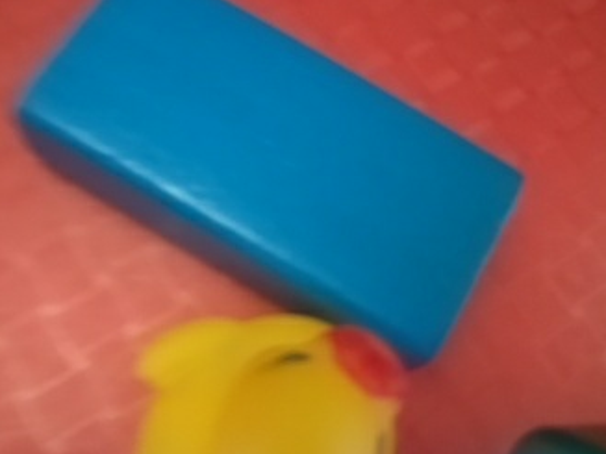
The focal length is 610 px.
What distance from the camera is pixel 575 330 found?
0.319 feet

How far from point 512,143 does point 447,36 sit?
0.02 m

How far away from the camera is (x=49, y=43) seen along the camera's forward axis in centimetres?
10.0

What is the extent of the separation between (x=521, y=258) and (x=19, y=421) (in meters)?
0.08

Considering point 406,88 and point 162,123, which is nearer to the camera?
point 162,123

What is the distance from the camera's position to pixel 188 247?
0.09 m

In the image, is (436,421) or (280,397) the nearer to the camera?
(280,397)

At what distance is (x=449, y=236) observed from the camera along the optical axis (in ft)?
0.26

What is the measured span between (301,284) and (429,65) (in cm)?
5.2

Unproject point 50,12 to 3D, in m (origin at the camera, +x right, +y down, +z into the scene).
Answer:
(-0.041, -0.036, 0.102)

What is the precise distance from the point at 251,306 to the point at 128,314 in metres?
0.02

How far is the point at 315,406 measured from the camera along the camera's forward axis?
0.209ft

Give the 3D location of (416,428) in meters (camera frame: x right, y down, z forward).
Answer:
(0.017, 0.030, 0.089)

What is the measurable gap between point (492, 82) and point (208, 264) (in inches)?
2.31

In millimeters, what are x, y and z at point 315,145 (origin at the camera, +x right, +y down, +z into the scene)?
(2, -11, 81)

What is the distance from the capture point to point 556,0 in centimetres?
11.6

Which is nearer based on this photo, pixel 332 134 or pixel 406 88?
pixel 332 134

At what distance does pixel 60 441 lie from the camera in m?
0.08

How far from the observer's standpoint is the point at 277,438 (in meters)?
0.06

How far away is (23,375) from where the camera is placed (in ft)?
0.28
